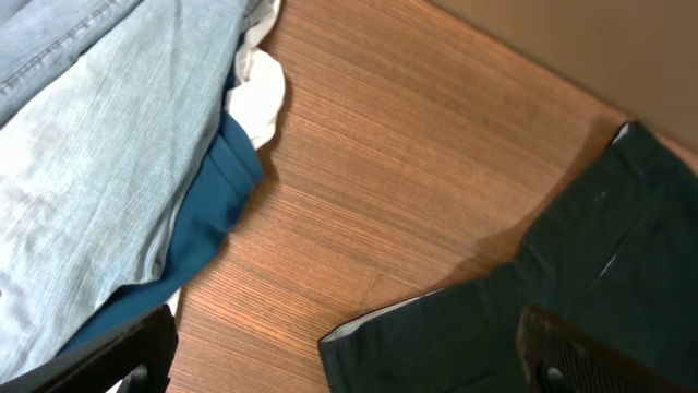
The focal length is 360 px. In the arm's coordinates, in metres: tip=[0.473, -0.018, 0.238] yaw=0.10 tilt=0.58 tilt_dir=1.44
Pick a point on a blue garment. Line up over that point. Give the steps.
Blue garment: at (231, 173)
Spot straight below the gripper: (310, 260)
Offset right in the image ≈ -0.069 m
Offset up in the image ≈ 0.075 m
Image right, in the arm's axes = (cos(yaw), sin(yaw)) = (cos(0.10), sin(0.10)) = (0.995, 0.100)
Image up, in the arm's axes = (-sin(yaw), cos(yaw)) = (-0.100, 0.995)
Move = offset right × image right + offset up × image up = -0.069 × (0.995, 0.100) + 0.075 × (-0.100, 0.995) = (-0.076, 0.068) m
Target = tip + move = (0.473, -0.018) + (-0.076, 0.068) = (0.397, 0.050) m
Length of the move = √((-0.076)² + 0.068²) = 0.102 m
Lined up to begin with (within 0.02 m)? 0.102 ≥ 0.02, so no
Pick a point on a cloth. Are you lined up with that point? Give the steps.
Cloth: at (604, 266)
Spot straight below the gripper: (310, 260)
Offset right in the image ≈ 0.319 m
Offset up in the image ≈ -0.009 m
Image right, in the arm's axes = (cos(yaw), sin(yaw)) = (cos(0.10), sin(0.10)) = (0.995, 0.100)
Image up, in the arm's axes = (-sin(yaw), cos(yaw)) = (-0.100, 0.995)
Move = offset right × image right + offset up × image up = 0.319 × (0.995, 0.100) + (-0.009) × (-0.100, 0.995) = (0.318, 0.023) m
Target = tip + move = (0.473, -0.018) + (0.318, 0.023) = (0.791, 0.005) m
Length of the move = √(0.318² + 0.023²) = 0.319 m
Lined up (within 0.02 m)? 0.319 ≥ 0.02, so no
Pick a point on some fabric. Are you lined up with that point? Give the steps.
Fabric: at (51, 28)
Spot straight below the gripper: (310, 260)
Offset right in the image ≈ -0.219 m
Offset up in the image ≈ 0.192 m
Image right, in the arm's axes = (cos(yaw), sin(yaw)) = (cos(0.10), sin(0.10)) = (0.995, 0.100)
Image up, in the arm's axes = (-sin(yaw), cos(yaw)) = (-0.100, 0.995)
Move = offset right × image right + offset up × image up = -0.219 × (0.995, 0.100) + 0.192 × (-0.100, 0.995) = (-0.237, 0.169) m
Target = tip + move = (0.473, -0.018) + (-0.237, 0.169) = (0.236, 0.151) m
Length of the move = √((-0.237)² + 0.169²) = 0.291 m
Lined up (within 0.02 m)? 0.291 ≥ 0.02, so no
